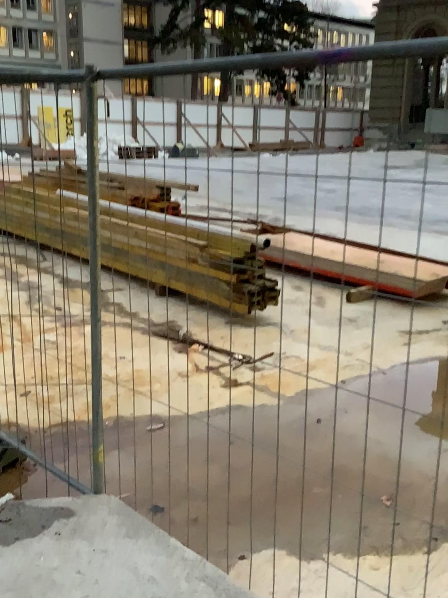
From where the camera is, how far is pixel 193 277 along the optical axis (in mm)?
2268

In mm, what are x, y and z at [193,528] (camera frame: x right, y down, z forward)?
(-133, 991, 2863)

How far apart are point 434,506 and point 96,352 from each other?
5.58 ft

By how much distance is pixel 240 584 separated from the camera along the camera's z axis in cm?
262

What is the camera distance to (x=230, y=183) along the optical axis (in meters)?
2.04

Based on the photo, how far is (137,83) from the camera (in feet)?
7.46

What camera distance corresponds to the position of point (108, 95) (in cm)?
236

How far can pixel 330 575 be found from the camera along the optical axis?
2.62 metres

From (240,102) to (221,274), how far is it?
0.54 metres

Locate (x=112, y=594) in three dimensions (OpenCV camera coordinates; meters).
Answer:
(-0.37, 0.97, 2.18)

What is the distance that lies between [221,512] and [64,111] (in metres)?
1.82

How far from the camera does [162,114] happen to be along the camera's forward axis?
2.21 meters

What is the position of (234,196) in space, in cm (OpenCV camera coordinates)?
(3, -31, 204)

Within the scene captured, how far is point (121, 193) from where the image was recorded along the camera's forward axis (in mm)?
2397

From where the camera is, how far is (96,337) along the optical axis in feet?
8.54

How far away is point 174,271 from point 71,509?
3.53ft
